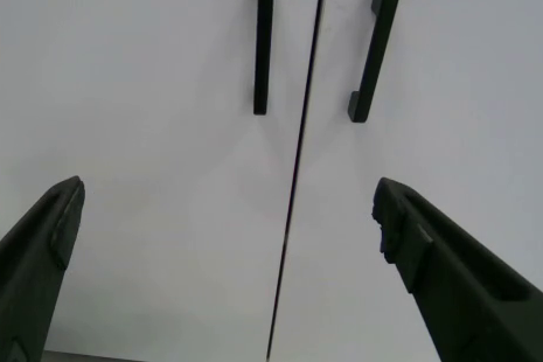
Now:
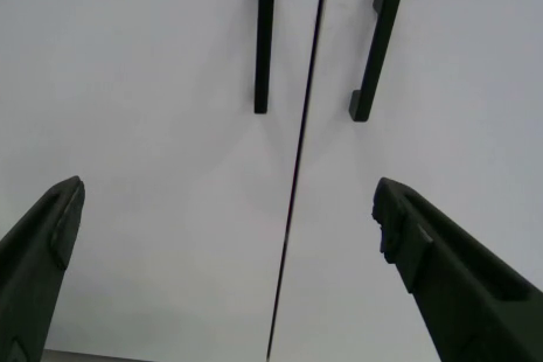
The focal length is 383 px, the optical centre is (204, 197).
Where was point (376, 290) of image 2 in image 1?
[375, 290]
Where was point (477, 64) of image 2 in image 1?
[474, 65]
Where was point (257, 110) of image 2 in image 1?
[256, 111]
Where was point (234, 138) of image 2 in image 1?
[233, 139]
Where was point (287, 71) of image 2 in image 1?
[287, 72]
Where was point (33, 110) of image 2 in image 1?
[33, 111]
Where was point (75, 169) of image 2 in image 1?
[74, 170]
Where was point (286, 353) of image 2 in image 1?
[286, 354]
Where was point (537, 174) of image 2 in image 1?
[535, 175]
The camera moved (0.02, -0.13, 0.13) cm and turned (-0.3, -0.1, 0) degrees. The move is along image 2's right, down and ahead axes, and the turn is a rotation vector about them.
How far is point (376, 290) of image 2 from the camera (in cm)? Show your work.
Same point in image 1: (375, 290)
Lens distortion: small
Corrected for the turn = (375, 290) rotated by (0.3, 0.1, 0) degrees = (376, 288)
Parallax in y = 288 - 290 = -2 px, too small to triangulate
Depth ≈ 50.3 cm
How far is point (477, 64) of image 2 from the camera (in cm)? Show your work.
Same point in image 1: (474, 65)
Lens distortion: small
Corrected for the turn = (474, 65) rotated by (0.3, 0.1, 0) degrees = (475, 63)
Parallax in x = 475 - 477 = -2 px, too small to triangulate
Depth ≈ 31.4 cm
